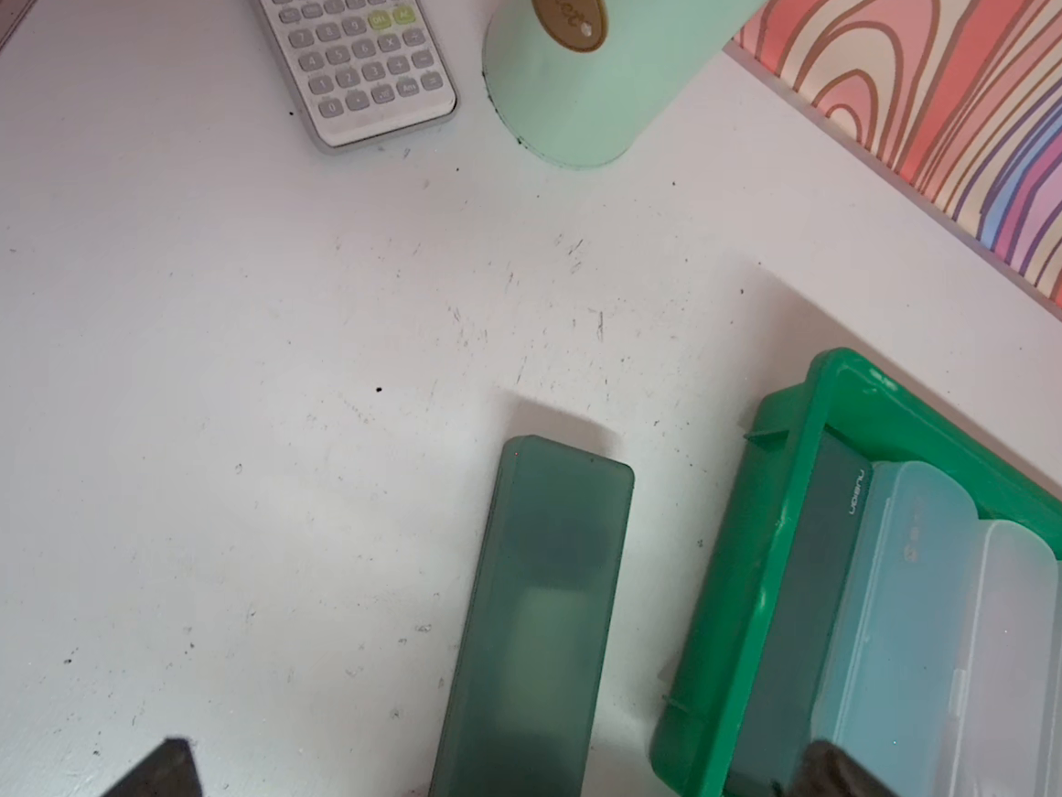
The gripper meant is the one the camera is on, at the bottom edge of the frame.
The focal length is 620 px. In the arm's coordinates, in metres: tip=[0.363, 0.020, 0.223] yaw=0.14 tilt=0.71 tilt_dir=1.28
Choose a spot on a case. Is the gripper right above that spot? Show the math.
Case: pixel (533, 651)
Where the gripper would land: (340, 615)
Error right in the image ≈ 0.090 m
Error up in the image ≈ -0.017 m
Image right, in the arm's axes = (cos(yaw), sin(yaw)) = (cos(0.14), sin(0.14)) = (0.990, 0.140)
Image up, in the arm's axes = (-sin(yaw), cos(yaw)) = (-0.140, 0.990)
Move = error right × image right + error up × image up = 0.090 × (0.990, 0.140) + (-0.017) × (-0.140, 0.990) = (0.091, -0.004) m
Goal = tip + move = (0.363, 0.020) + (0.091, -0.004) = (0.454, 0.016) m
Distance to move = √(0.091² + (-0.004)²) = 0.091 m
Lined up (within 0.02 m)? 0.091 ≥ 0.02, so no
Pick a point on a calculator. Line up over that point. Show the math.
Calculator: pixel (343, 11)
Where the gripper would land: (340, 615)
Error right in the image ≈ -0.012 m
Error up in the image ≈ 0.280 m
Image right, in the arm's axes = (cos(yaw), sin(yaw)) = (cos(0.14), sin(0.14)) = (0.990, 0.140)
Image up, in the arm's axes = (-sin(yaw), cos(yaw)) = (-0.140, 0.990)
Move = error right × image right + error up × image up = -0.012 × (0.990, 0.140) + 0.280 × (-0.140, 0.990) = (-0.051, 0.276) m
Goal = tip + move = (0.363, 0.020) + (-0.051, 0.276) = (0.312, 0.296) m
Distance to move = √((-0.051)² + 0.276²) = 0.281 m
Already lined up (within 0.02 m)? 0.281 ≥ 0.02, so no
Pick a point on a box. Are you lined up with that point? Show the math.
Box: pixel (750, 612)
Where the gripper would land: (340, 615)
Error right in the image ≈ 0.188 m
Error up in the image ≈ 0.000 m
Image right, in the arm's axes = (cos(yaw), sin(yaw)) = (cos(0.14), sin(0.14)) = (0.990, 0.140)
Image up, in the arm's axes = (-sin(yaw), cos(yaw)) = (-0.140, 0.990)
Move = error right × image right + error up × image up = 0.188 × (0.990, 0.140) + 0.000 × (-0.140, 0.990) = (0.186, 0.026) m
Goal = tip + move = (0.363, 0.020) + (0.186, 0.026) = (0.549, 0.046) m
Distance to move = √(0.186² + 0.026²) = 0.188 m
Lined up (within 0.02 m)? 0.188 ≥ 0.02, so no
